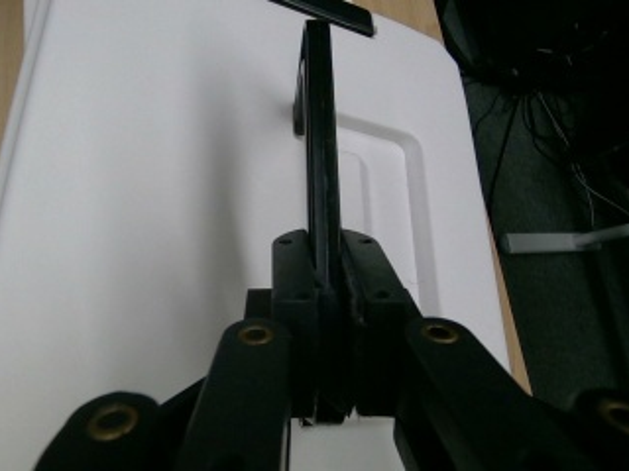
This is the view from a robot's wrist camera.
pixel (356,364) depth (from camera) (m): 0.08
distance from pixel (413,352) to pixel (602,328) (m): 1.83
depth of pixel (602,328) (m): 1.57
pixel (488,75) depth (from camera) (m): 1.55
